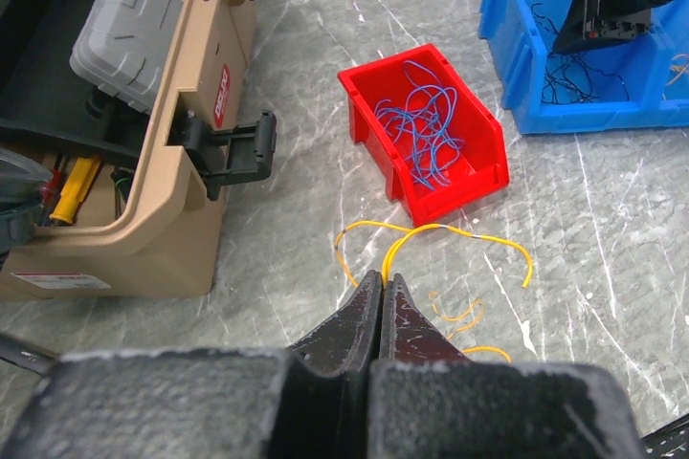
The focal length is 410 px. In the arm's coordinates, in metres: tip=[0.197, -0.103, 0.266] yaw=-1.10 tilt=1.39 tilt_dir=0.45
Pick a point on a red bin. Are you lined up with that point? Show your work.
Red bin: pixel (376, 81)
Where the gripper would land if it went straight down: (370, 386)
Offset right in the image ≈ -0.011 m
Offset up in the image ≈ 0.312 m
Image right, in the arm's axes = (cos(yaw), sin(yaw)) = (cos(-1.10), sin(-1.10)) = (0.454, -0.891)
Image up, in the arm's axes = (-sin(yaw), cos(yaw)) = (0.891, 0.454)
Move = offset right × image right + offset up × image up = -0.011 × (0.454, -0.891) + 0.312 × (0.891, 0.454) = (0.273, 0.151) m
Target = tip + move = (0.197, -0.103) + (0.273, 0.151) = (0.470, 0.048) m
Distance to move = √(0.273² + 0.151²) = 0.312 m
Lined up (within 0.02 m)? 0.312 ≥ 0.02, so no
